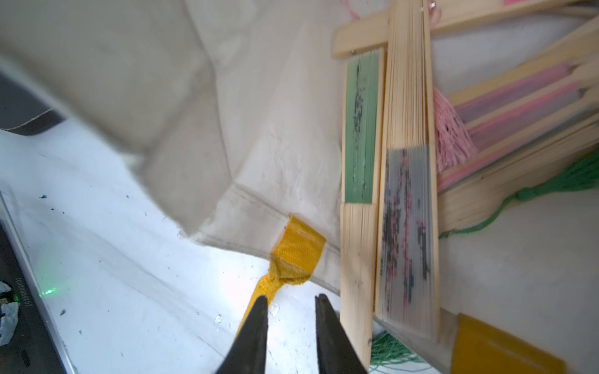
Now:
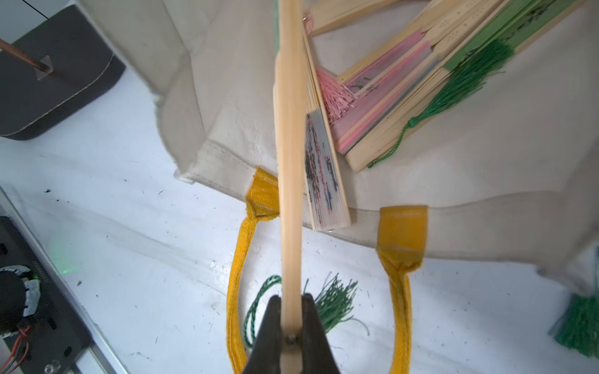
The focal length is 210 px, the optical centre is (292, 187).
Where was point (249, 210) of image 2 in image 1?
[272, 271]
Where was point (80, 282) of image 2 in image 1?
[63, 312]
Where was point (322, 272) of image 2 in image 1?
hidden
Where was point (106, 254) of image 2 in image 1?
[96, 283]
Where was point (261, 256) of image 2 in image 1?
[279, 319]
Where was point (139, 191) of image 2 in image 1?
[142, 212]
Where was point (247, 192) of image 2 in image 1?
[273, 248]
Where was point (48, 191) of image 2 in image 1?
[43, 197]
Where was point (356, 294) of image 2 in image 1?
out of view
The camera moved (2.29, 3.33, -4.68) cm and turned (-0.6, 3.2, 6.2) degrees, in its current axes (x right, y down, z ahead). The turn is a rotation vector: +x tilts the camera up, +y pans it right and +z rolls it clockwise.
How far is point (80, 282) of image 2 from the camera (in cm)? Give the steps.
In image 1: (63, 312)
Lens distortion: small, but non-square pixels can throw off triangulation
Estimated depth ~ 24.0 cm
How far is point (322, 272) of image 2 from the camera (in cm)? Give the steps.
In image 1: hidden, so can't triangulate
Estimated depth ~ 20.8 cm
